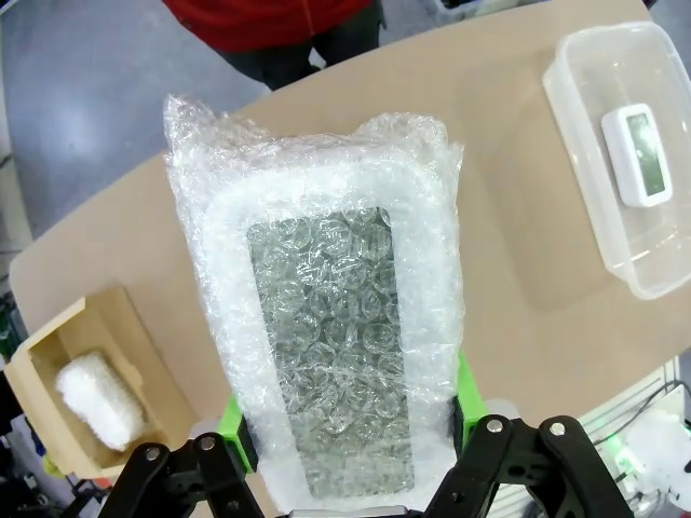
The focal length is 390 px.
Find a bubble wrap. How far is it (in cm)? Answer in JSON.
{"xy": [322, 236], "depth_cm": 10.1}
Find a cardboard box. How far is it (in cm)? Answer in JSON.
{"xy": [102, 323], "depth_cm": 42.5}
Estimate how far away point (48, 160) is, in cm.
140.3
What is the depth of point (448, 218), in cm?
10.1
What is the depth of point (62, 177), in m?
1.411
